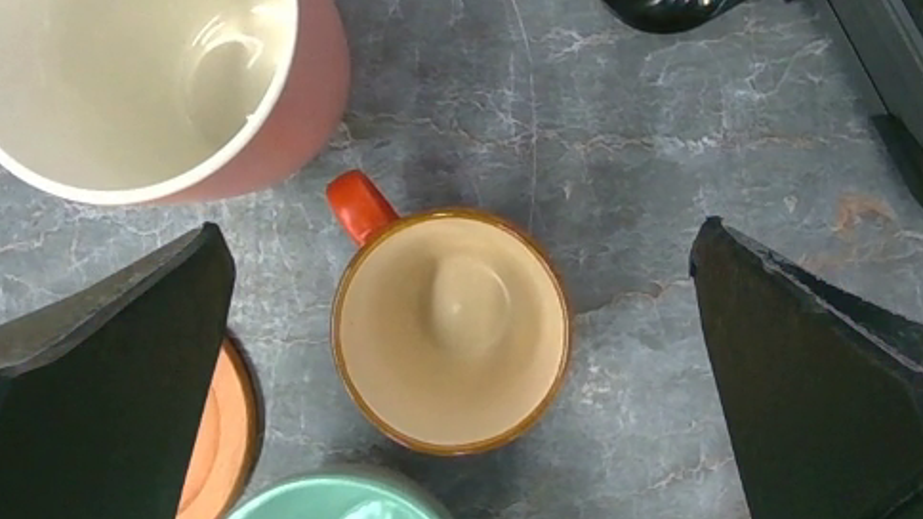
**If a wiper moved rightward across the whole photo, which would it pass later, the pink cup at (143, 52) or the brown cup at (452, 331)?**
the brown cup

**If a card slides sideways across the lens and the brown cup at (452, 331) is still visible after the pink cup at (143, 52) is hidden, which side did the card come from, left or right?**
left

